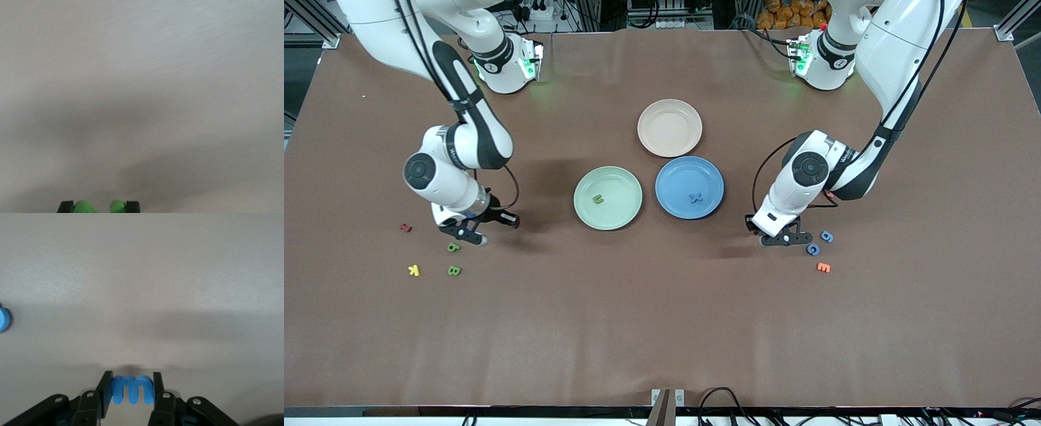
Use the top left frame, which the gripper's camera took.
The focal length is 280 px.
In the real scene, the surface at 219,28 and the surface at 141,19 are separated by 4.9 centimetres, point to point.
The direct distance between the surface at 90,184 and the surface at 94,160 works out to 1.8 centimetres.
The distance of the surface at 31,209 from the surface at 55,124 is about 6.8 centimetres.
